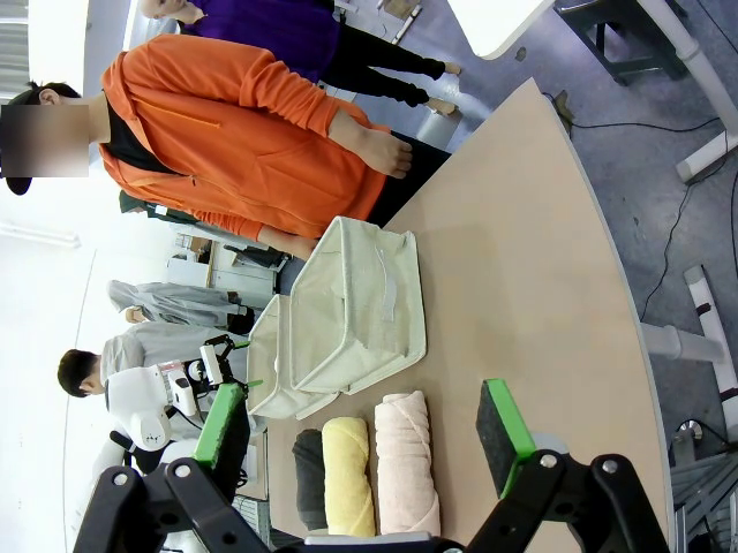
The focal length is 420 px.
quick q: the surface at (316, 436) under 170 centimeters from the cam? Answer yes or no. Yes
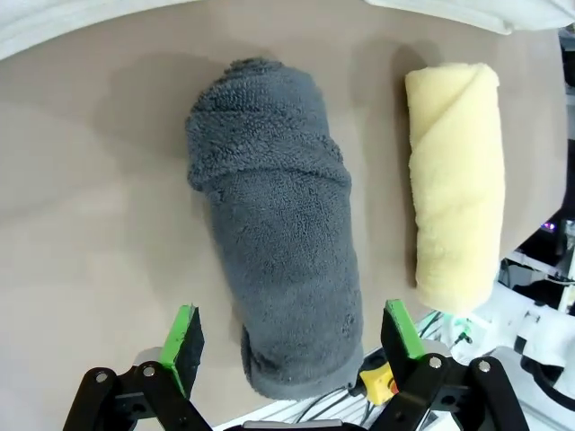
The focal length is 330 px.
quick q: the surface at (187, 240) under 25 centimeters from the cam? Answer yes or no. Yes
